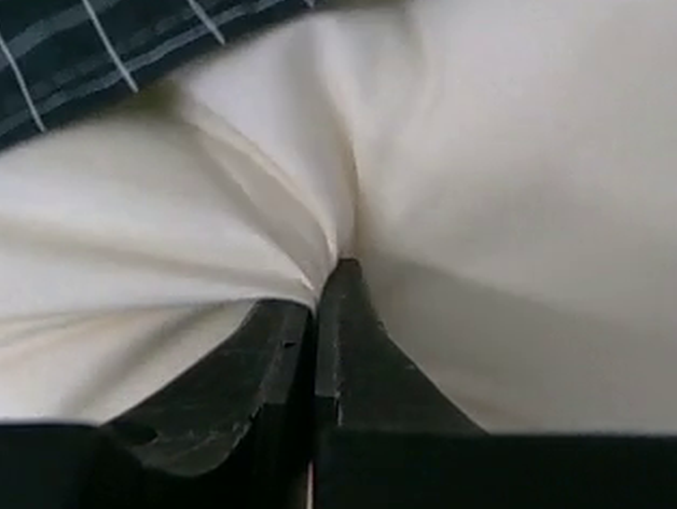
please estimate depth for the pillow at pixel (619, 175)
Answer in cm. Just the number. 16.5
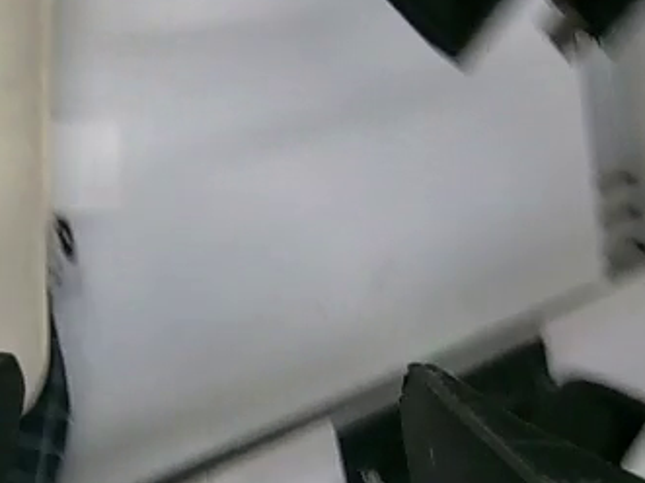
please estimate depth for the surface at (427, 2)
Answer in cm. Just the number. 17.9
